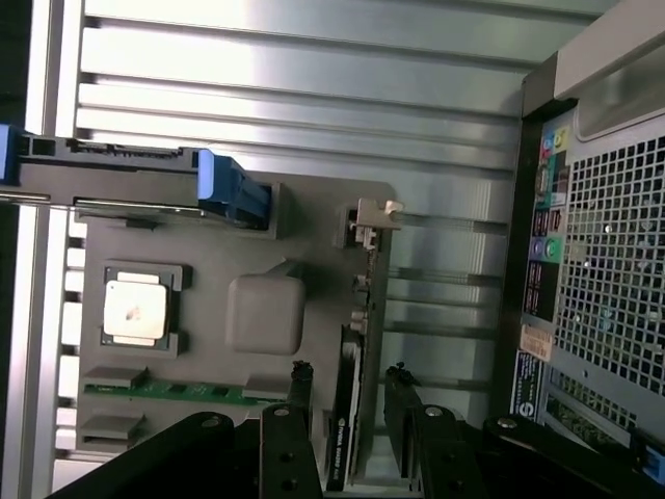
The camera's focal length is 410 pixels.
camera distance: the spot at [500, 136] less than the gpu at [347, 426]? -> No.
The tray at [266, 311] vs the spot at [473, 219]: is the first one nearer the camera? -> Yes.
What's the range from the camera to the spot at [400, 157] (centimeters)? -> 29.8 centimeters.
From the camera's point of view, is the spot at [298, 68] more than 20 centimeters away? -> Yes.
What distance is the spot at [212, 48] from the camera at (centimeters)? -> 29.4 centimeters.
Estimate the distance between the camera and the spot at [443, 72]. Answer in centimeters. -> 29.6 centimeters.
